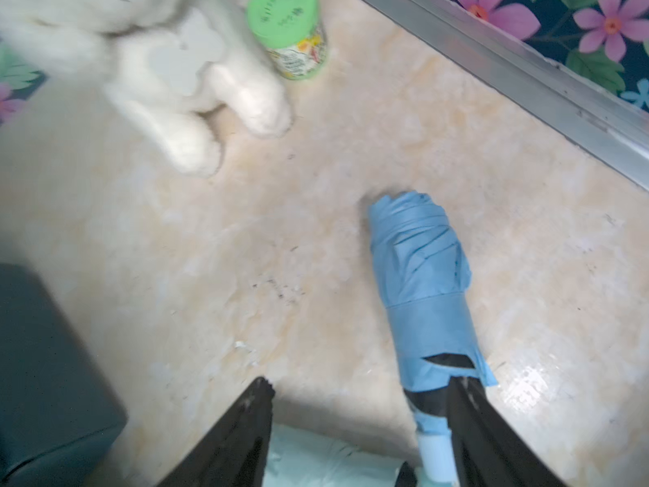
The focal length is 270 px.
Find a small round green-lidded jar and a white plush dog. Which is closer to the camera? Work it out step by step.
Small round green-lidded jar: at (284, 21), depth: about 24.8 cm
White plush dog: at (150, 59), depth: about 19.7 cm
Depths: 19.7 < 24.8
Answer: white plush dog
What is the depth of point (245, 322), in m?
0.24
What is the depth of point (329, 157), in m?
0.27
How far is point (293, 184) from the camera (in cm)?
26.5
